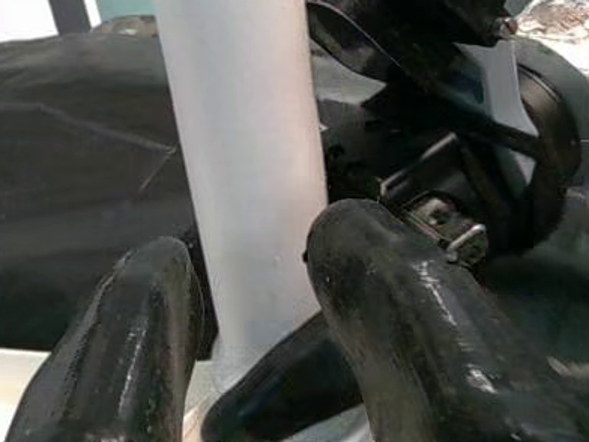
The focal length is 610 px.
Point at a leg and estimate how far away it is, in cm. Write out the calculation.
Pixel: (227, 71)
Edge pixels: (174, 103), (312, 87)
Size in the image = √((312 − 174)² + (103 − 87)²) = 139 px
Real size ≈ 3.3 cm
Depth = focal length × real size / size in the image = 610 × 3.3 / 139 = 14.5 cm
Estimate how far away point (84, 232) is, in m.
0.33
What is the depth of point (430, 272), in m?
0.07
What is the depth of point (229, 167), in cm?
14.4
